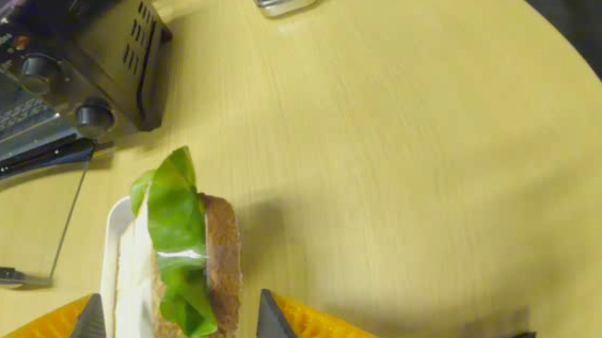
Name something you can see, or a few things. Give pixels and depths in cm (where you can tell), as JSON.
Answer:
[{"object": "sandwich", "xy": [185, 268]}, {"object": "light wooden table", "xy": [398, 172], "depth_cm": 26.3}, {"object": "black toaster oven", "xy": [48, 66], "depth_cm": 20.6}, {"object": "small white tray", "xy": [112, 279]}]

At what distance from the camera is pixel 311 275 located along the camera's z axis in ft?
0.778

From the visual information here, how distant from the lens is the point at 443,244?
0.751 feet

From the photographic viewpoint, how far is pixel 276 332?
0.117 metres

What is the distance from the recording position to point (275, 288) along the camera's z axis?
0.236 metres

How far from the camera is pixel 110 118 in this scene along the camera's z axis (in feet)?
0.910

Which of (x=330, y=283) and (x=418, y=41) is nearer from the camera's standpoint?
(x=330, y=283)

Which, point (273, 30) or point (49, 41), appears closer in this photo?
point (49, 41)

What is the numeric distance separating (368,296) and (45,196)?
0.362 m

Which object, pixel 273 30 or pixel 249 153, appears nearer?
pixel 249 153

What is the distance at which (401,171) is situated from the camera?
0.863ft

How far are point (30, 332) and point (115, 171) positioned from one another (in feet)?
0.886

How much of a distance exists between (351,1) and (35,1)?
336 millimetres

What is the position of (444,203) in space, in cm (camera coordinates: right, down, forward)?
(10.9, 2.8, 24.3)

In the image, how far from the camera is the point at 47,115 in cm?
30.6

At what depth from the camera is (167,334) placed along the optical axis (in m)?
0.115

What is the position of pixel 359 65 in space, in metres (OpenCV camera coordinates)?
(0.061, -0.111, 0.322)

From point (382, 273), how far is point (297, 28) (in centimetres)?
30.0
